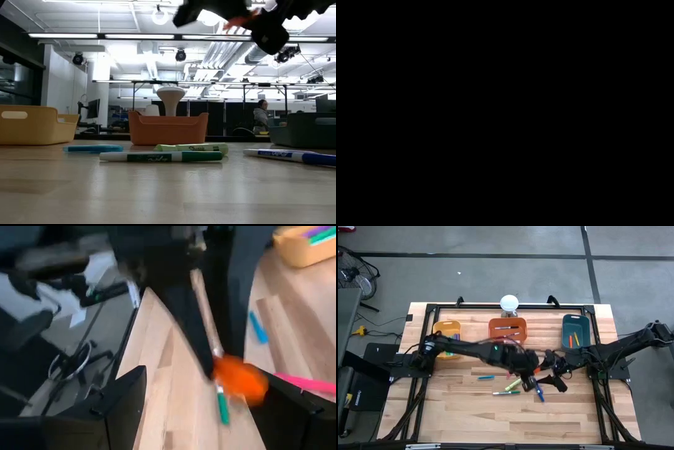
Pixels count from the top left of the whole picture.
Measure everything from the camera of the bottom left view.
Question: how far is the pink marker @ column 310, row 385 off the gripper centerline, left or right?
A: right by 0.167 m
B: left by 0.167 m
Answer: A

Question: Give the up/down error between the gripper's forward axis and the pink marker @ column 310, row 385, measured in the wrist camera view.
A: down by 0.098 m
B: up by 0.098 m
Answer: A

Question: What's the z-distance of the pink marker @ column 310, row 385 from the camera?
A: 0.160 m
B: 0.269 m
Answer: B

